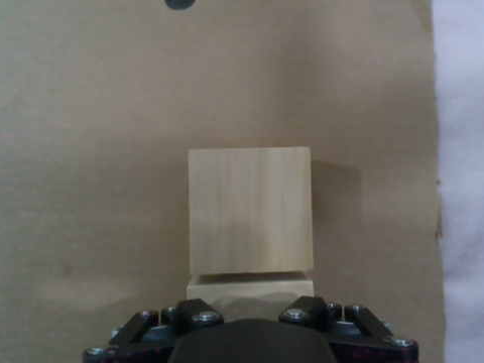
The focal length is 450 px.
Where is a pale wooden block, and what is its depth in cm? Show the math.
Location: (250, 193)
Edges: (248, 148), (251, 272)
Size in the image = √((251 - 248)² + (272 - 148)²) = 124 px
Actual size ≈ 5.9 cm
Distance = focal length · actual size / size in the image = 450 · 5.9 / 124 = 21.4 cm
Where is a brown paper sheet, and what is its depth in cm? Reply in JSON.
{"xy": [109, 85], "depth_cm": 27.4}
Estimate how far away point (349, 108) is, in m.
0.283
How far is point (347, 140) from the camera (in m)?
0.283
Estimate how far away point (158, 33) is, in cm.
27.6
